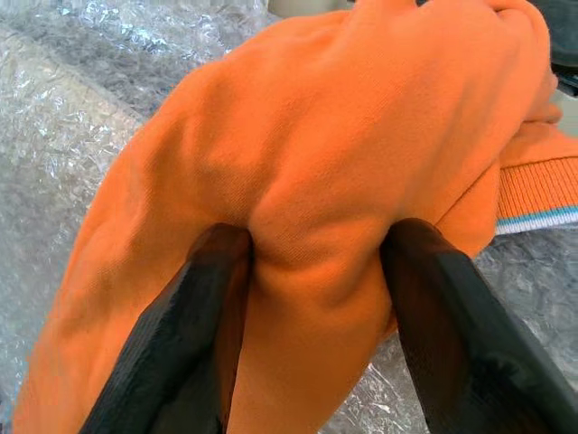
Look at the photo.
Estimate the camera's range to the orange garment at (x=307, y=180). 0.080 m
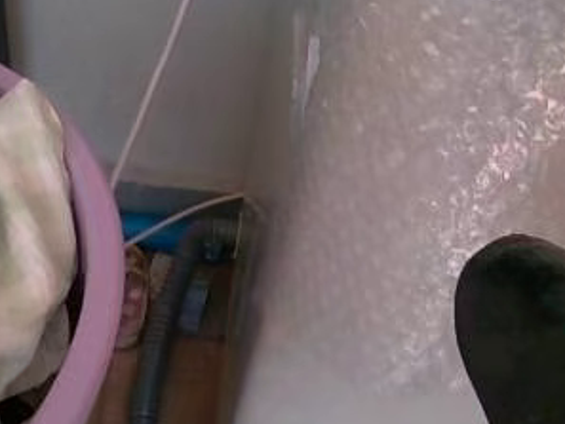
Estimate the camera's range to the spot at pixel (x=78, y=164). 0.314 m
